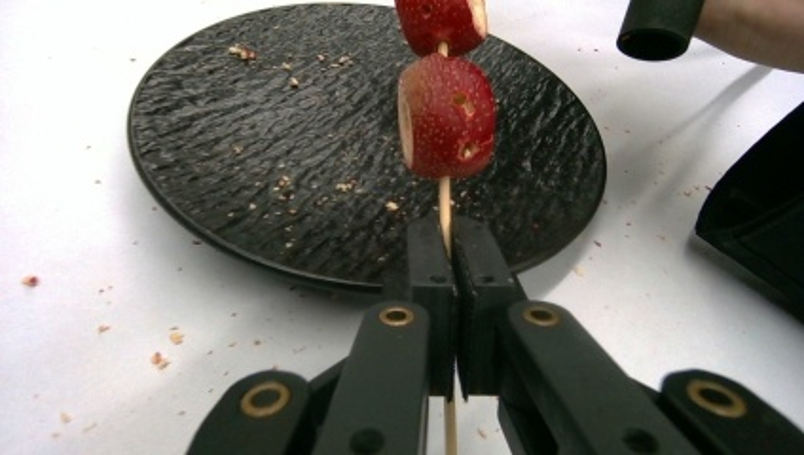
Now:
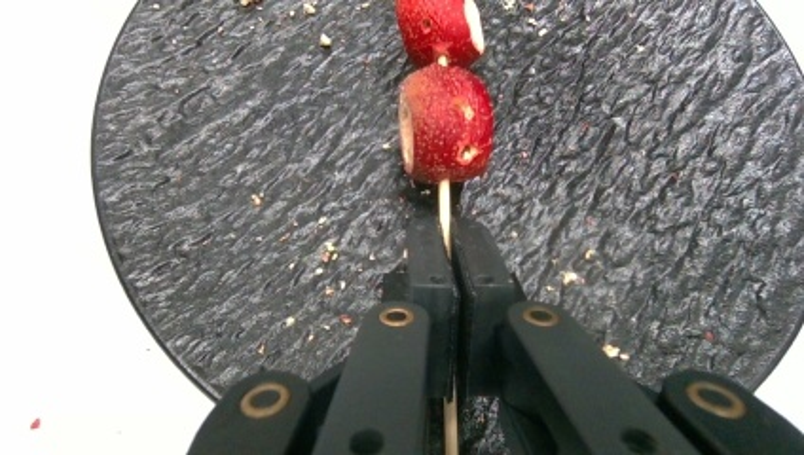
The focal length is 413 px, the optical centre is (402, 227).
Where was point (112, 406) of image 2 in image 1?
[100, 275]
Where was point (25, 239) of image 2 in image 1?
[53, 175]
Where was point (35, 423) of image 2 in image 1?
[32, 280]
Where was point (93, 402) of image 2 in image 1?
[84, 272]
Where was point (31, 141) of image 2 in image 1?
[71, 123]
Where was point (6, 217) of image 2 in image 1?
[41, 161]
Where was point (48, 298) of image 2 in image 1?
[62, 209]
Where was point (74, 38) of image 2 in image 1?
[117, 75]
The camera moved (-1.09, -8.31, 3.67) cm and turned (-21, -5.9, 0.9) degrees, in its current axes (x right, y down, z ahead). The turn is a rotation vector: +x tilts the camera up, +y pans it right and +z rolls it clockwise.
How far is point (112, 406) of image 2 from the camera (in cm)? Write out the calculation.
Match in image 1: (100, 275)
Lens distortion: small
Without the rotation = (100, 275) rotated by (21, 5.9, -0.9) degrees = (155, 127)
Disparity in y = 127 − 406 = -279 px
Pixels from centre = 127 − 227 = -100 px
Depth = (focal length × move down − pixels from centre × move ahead) / disparity = (413 × (-8.31) − (-100) × 3.67) / (-279) = (-3432.03 − (-367)) / (-279) = -3065.03 / (-279) = 11.0 cm
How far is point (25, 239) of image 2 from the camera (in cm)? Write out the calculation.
Match in image 1: (53, 175)
Lens distortion: small
Without the rotation = (53, 175) rotated by (21, 5.9, -0.9) degrees = (84, 23)
Disparity in y = 23 − 239 = -216 px
Pixels from centre = 23 − 227 = -204 px
Depth = (focal length × move down − pixels from centre × move ahead) / disparity = (413 × (-8.31) − (-204) × 3.67) / (-216) = (-3432.03 − (-748.68)) / (-216) = -2683.35 / (-216) = 12.4 cm
